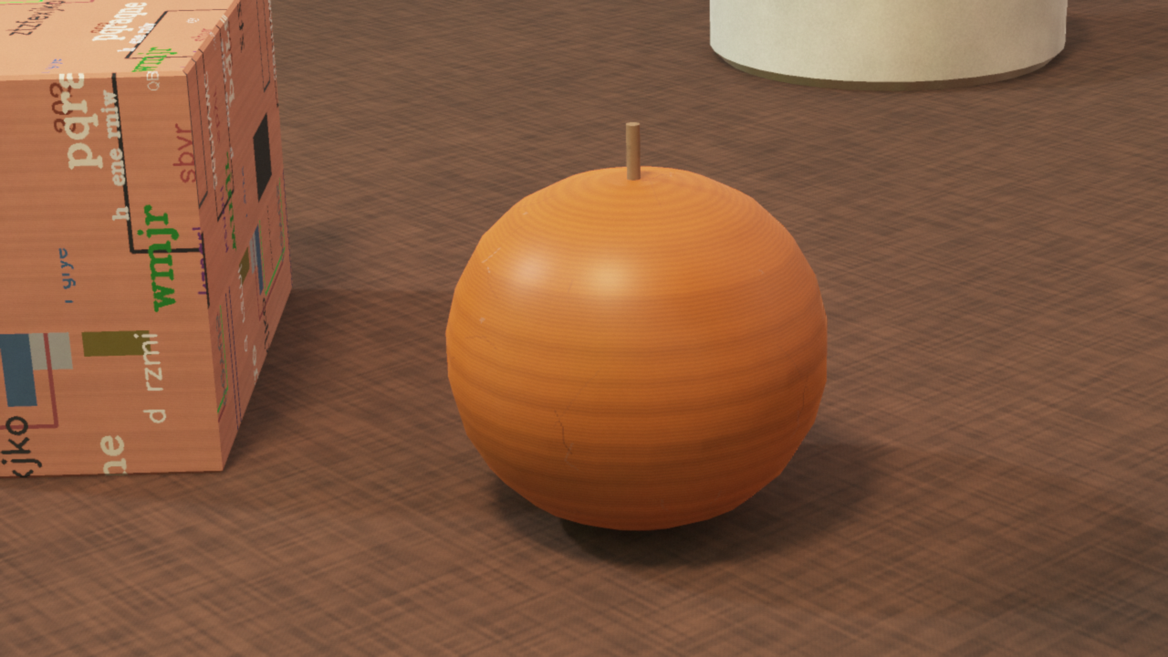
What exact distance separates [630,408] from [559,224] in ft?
0.12

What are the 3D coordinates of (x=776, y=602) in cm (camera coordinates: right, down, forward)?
(3.4, 4.8, 37.5)

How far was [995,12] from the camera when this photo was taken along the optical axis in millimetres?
705

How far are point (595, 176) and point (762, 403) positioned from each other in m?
0.05

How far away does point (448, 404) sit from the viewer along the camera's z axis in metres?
0.47

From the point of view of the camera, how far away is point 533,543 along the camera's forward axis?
400mm

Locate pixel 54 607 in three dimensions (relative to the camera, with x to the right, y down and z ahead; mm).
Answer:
(-93, 49, 381)

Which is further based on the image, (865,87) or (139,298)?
(865,87)

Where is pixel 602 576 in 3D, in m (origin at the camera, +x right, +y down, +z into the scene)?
(0.003, 0.044, 0.387)

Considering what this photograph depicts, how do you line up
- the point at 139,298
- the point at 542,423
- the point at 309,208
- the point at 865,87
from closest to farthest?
the point at 542,423
the point at 139,298
the point at 309,208
the point at 865,87

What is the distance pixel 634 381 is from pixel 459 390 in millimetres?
39

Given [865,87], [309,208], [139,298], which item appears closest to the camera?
[139,298]

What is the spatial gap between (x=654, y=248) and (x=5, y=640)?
13.0 centimetres

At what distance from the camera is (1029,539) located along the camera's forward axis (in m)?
0.40

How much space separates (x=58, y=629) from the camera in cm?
37.3

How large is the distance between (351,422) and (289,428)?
0.043 feet

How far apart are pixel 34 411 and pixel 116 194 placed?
0.160 ft

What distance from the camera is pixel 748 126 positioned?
67.4 cm

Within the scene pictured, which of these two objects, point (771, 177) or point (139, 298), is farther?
point (771, 177)

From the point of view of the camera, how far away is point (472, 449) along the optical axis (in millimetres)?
442

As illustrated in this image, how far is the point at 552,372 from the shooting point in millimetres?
371

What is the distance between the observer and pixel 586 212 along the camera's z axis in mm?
380

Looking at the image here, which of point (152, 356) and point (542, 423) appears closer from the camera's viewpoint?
point (542, 423)
